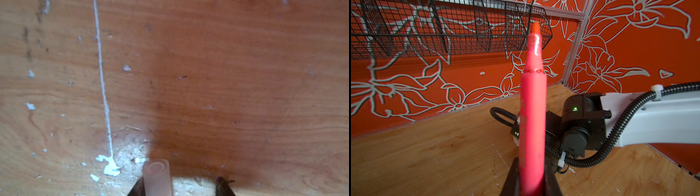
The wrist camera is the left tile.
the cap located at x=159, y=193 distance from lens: 8.2 centimetres
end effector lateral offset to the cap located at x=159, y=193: left 1.1 centimetres
